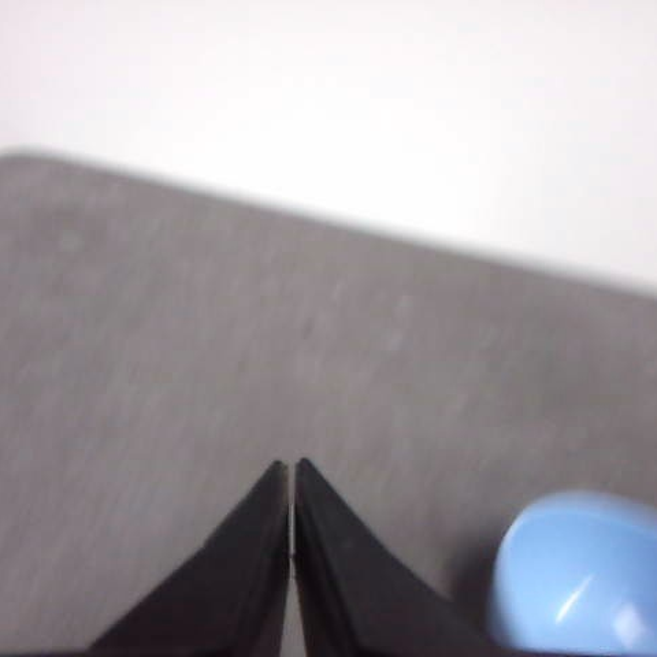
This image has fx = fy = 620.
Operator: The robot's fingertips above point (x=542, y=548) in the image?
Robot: yes
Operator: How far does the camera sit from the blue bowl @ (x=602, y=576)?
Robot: 313 millimetres
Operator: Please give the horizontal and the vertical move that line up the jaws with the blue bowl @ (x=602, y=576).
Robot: 155 millimetres right, 155 millimetres down
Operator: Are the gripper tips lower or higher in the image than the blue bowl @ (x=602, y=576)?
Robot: higher
